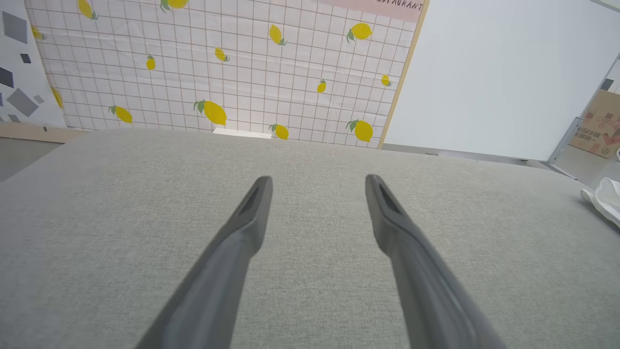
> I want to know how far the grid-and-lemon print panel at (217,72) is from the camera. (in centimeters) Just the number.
80.8
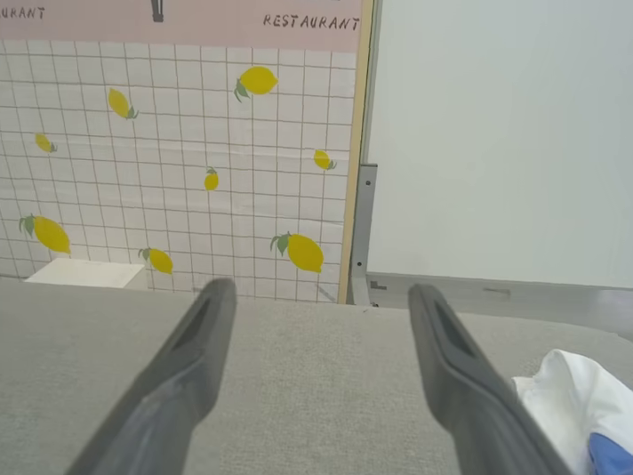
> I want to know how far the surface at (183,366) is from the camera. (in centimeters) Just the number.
8.1
